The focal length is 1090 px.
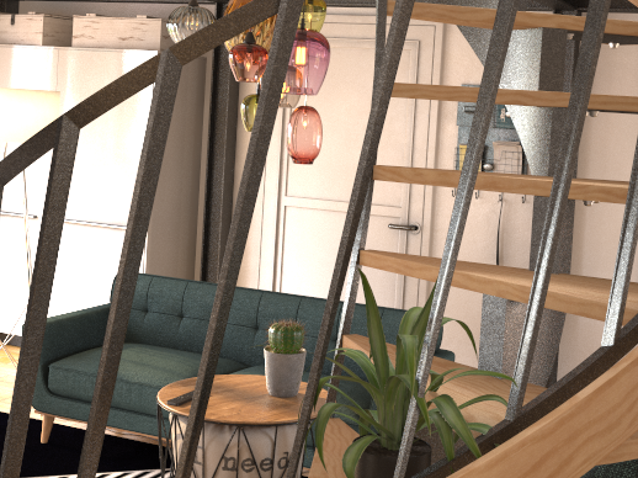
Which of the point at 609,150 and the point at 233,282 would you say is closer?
the point at 233,282

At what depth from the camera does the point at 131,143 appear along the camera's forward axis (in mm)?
6824

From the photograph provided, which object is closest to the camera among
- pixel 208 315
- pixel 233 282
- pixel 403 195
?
pixel 233 282

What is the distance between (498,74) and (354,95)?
4.83 m

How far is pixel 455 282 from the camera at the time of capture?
267 cm

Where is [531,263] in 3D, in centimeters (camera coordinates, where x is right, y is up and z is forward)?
(53, -6, 273)

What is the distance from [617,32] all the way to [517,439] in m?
1.55

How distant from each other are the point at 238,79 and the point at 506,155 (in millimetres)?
2697

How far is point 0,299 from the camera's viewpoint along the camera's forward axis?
737 cm

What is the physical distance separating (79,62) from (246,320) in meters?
2.39

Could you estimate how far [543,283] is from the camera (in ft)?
6.67

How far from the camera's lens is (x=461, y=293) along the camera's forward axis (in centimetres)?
657

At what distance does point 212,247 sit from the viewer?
7.20m

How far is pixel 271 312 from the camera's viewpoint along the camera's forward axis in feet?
18.0

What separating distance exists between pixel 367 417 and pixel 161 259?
5034 millimetres

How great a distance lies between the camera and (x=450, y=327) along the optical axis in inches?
261

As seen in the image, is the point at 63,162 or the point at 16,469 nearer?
the point at 63,162

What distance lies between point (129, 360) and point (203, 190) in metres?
2.20

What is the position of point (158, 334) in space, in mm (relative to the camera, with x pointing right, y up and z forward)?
(-828, -488, 5736)

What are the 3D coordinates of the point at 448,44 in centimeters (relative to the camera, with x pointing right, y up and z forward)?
(78, 116, 647)

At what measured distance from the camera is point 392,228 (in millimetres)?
6641

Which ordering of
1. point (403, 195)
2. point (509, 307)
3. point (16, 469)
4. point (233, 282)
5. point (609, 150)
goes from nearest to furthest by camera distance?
point (233, 282), point (16, 469), point (509, 307), point (609, 150), point (403, 195)

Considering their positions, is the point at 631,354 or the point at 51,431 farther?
the point at 51,431
